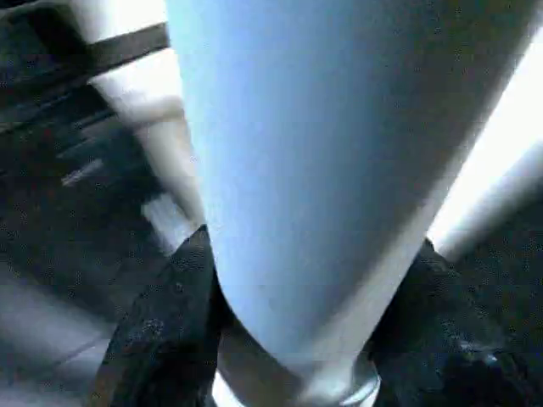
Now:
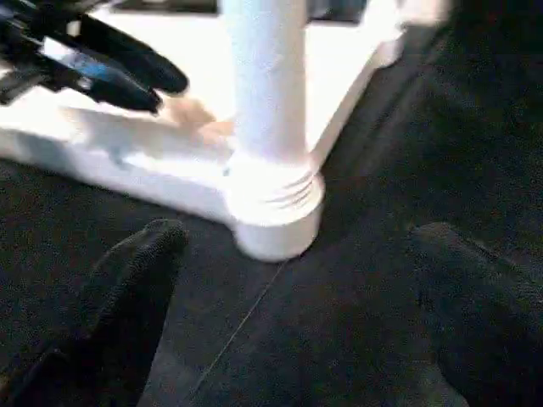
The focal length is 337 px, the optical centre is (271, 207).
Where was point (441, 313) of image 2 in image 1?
on the gripper
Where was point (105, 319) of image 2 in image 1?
on the gripper
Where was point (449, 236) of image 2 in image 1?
on the gripper
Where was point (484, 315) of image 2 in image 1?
on the gripper
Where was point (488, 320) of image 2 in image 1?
on the gripper
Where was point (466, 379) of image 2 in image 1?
on the gripper
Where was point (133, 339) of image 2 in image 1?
on the gripper
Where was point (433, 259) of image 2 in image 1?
on the gripper
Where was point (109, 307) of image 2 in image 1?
on the gripper
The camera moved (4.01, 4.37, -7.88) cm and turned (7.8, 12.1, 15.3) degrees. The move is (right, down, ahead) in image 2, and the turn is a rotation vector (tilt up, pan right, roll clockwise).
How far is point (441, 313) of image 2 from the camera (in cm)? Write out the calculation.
Match in image 1: it moves with the camera, so can't triangulate
Estimated depth ≈ 7.7 cm
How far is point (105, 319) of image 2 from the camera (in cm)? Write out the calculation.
Match in image 1: it moves with the camera, so can't triangulate
Estimated depth ≈ 6.2 cm
